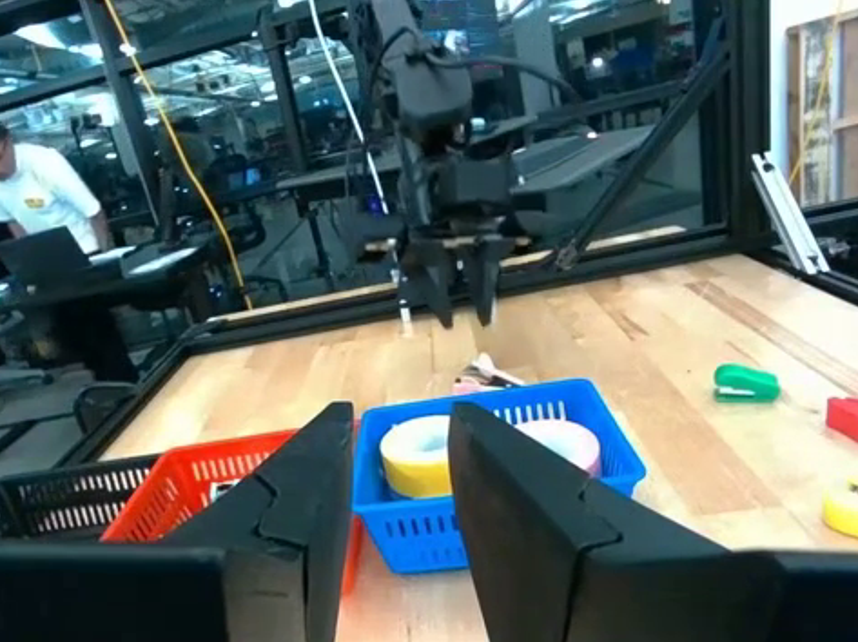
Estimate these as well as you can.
What's the approach-axis offset to the black basket seen at (58, 503) from the fingertips?
=> Around 11.1 inches.
What's the approach-axis offset to the yellow roll seen at (414, 445) from the fingertips?
=> Around 8.9 inches.
What's the approach-axis offset to the red basket seen at (171, 497) from the fingertips?
=> Around 9.8 inches.
